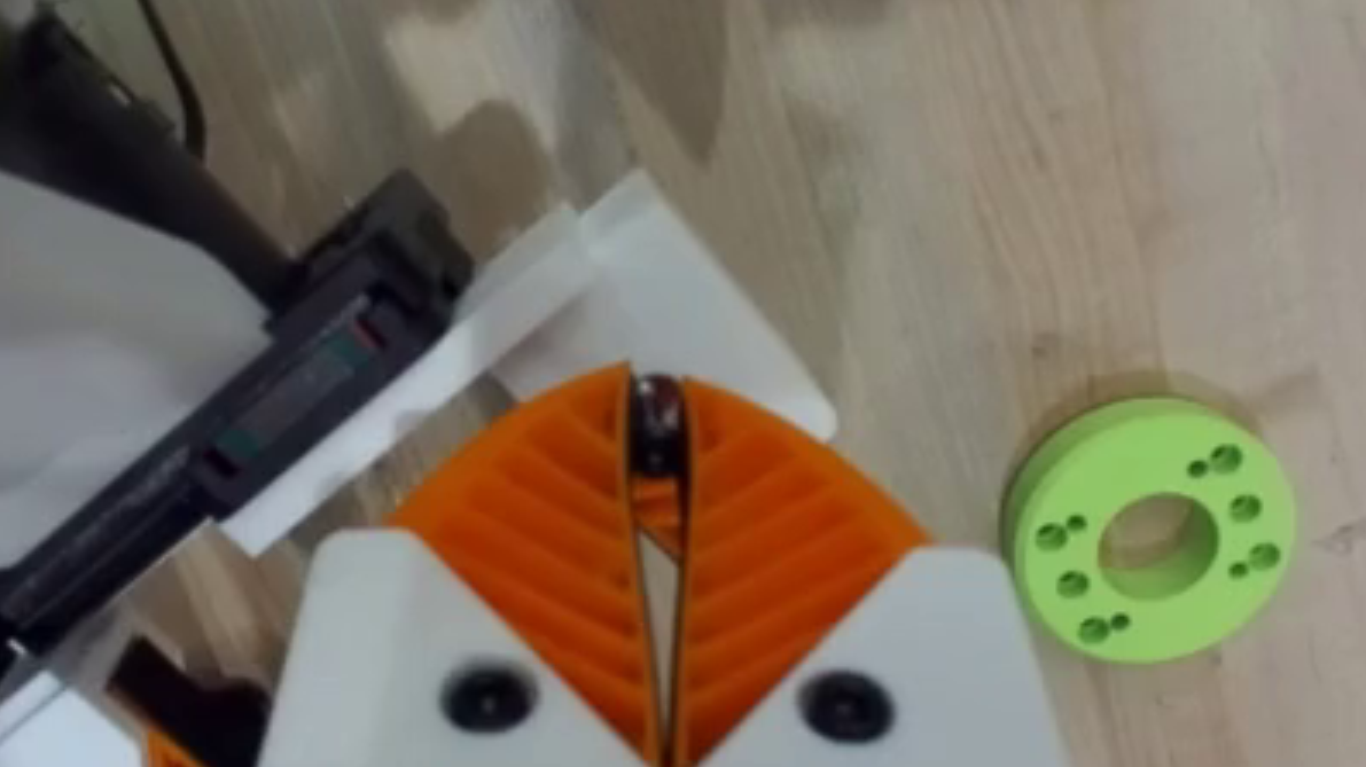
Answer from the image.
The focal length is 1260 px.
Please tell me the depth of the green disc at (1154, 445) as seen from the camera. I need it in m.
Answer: The green disc at (1154, 445) sits about 0.383 meters away.
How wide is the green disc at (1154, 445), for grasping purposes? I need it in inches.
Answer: Roughly 3.4 inches.
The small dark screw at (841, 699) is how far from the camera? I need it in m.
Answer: The depth is 0.119 meters.
